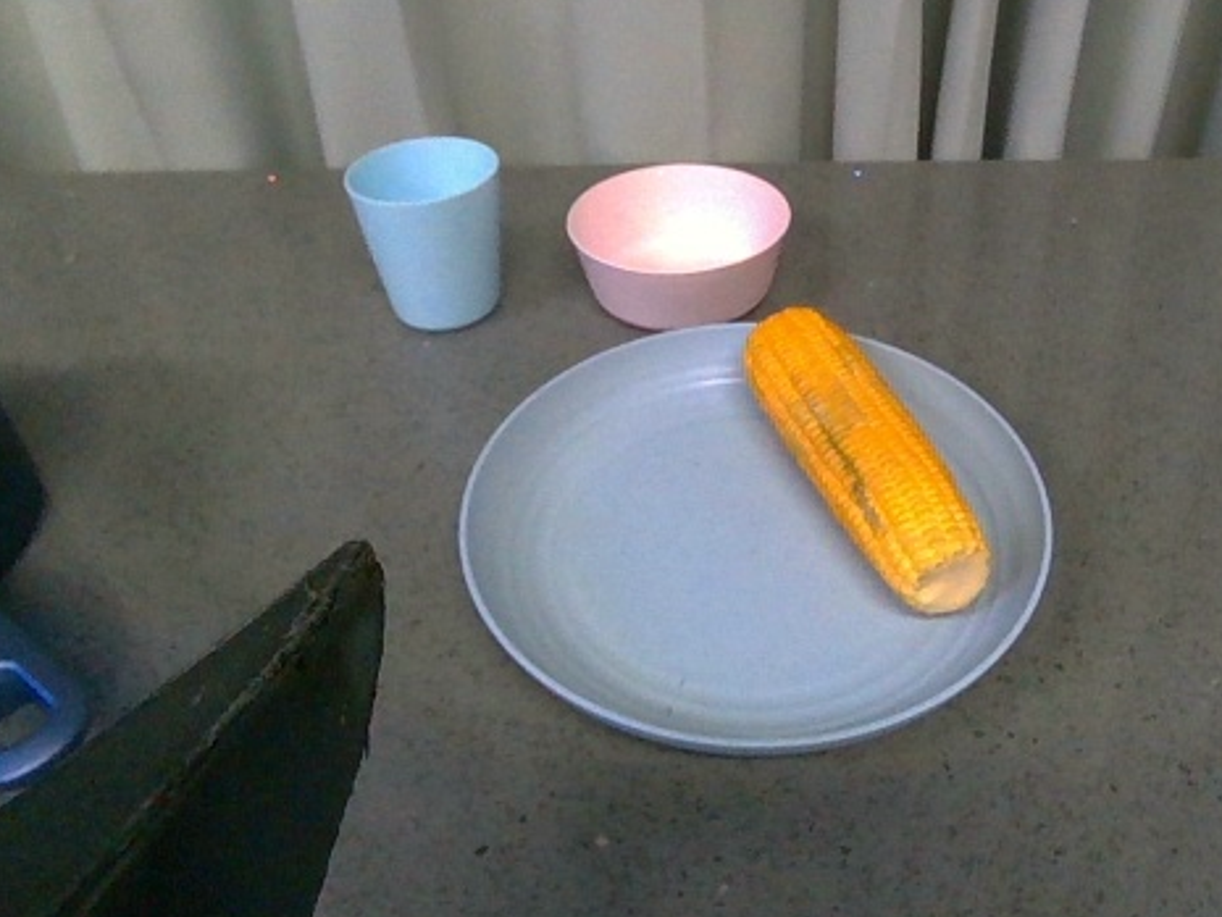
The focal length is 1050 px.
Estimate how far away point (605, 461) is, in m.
0.455
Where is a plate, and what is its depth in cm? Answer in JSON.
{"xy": [645, 581], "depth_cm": 40.2}
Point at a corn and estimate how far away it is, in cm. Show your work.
Position in the image: (868, 450)
Edge pixels: (821, 494), (918, 426)
Span in the image = sqrt((918 - 821)^2 + (494 - 426)^2) = 118 px
Physical span: about 4.6 cm
Distance from the camera = focal length * physical span / span in the image = 1050 * 4.6 / 118 = 40.9 cm
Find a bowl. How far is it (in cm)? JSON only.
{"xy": [676, 243], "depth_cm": 60.8}
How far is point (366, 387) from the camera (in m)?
0.517
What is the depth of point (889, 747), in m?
0.345
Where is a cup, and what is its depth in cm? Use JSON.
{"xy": [424, 232], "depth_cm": 50.9}
